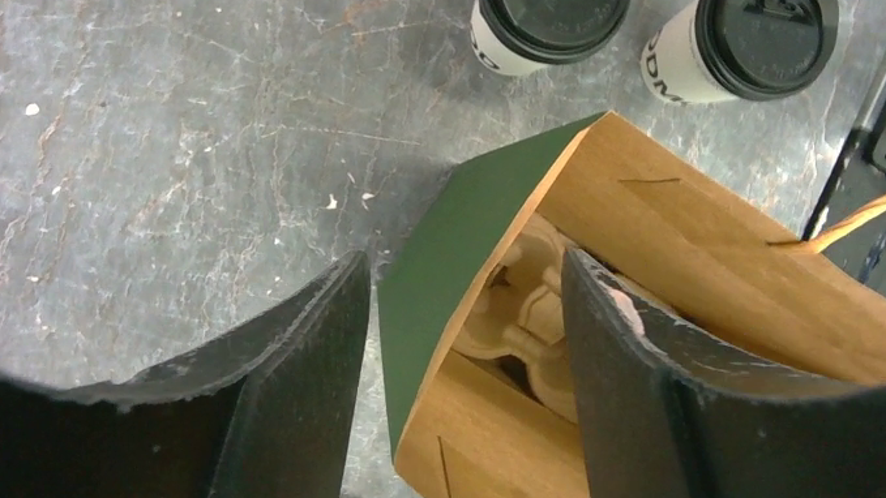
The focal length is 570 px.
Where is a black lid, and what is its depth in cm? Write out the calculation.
Location: (767, 12)
Edges: (696, 28), (837, 28)
Size in pixels = 837 − 696 = 141 px
True size ≈ 8.6 cm
Distance = focal length × true size / size in pixels = 570 × 8.6 / 141 = 34.8 cm
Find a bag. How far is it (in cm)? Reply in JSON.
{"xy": [636, 185], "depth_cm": 20.2}
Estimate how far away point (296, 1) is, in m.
0.399
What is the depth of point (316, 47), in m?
0.401
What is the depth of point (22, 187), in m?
0.367
